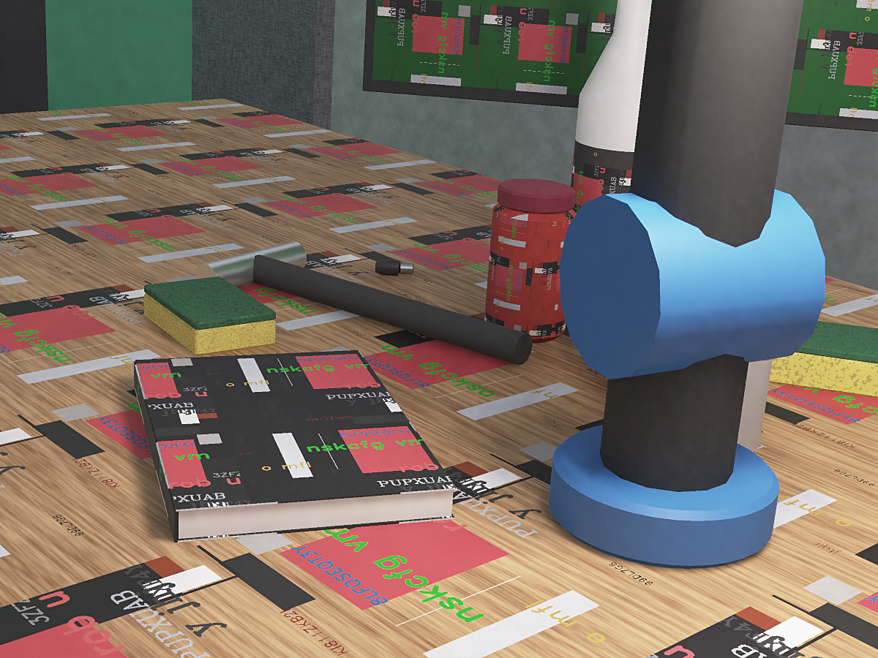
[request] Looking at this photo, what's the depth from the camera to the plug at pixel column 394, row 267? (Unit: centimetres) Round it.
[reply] 123
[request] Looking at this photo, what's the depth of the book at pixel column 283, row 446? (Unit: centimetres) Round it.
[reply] 82
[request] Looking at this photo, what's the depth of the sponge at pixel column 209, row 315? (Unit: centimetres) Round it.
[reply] 102
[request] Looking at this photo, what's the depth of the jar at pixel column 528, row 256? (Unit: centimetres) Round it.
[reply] 105
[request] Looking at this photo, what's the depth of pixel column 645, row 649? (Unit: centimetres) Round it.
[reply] 66
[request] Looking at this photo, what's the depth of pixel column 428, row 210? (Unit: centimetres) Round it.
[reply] 148
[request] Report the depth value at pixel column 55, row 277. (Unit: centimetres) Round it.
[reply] 117
